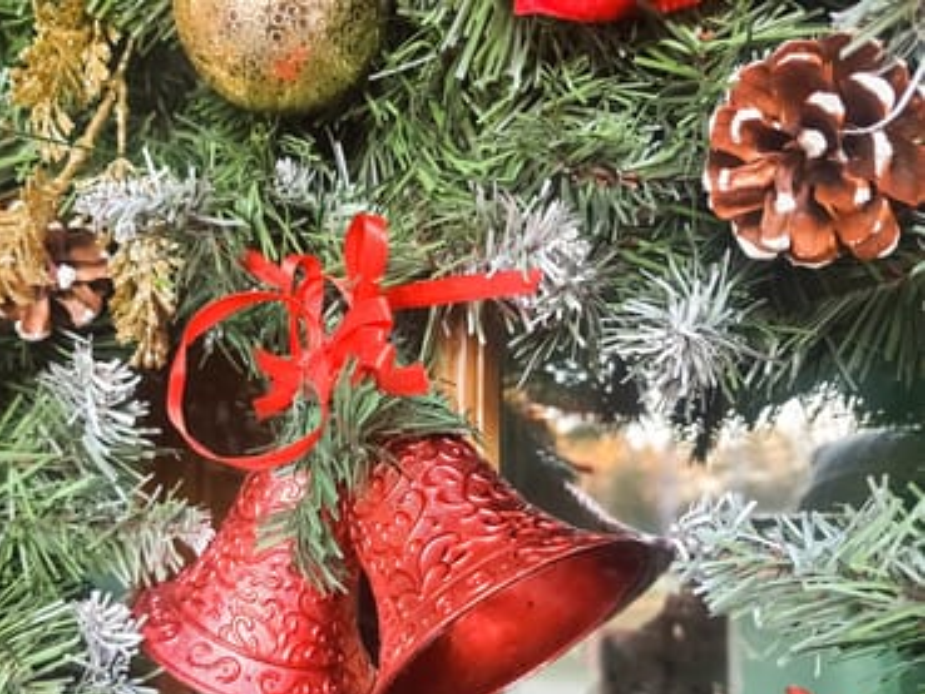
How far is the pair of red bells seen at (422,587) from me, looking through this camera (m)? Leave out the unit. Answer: 0.572
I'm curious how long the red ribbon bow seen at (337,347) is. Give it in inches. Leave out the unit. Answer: 4.6
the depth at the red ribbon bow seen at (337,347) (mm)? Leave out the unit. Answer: 578
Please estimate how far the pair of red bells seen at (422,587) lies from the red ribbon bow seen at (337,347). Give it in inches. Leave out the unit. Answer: 3.0
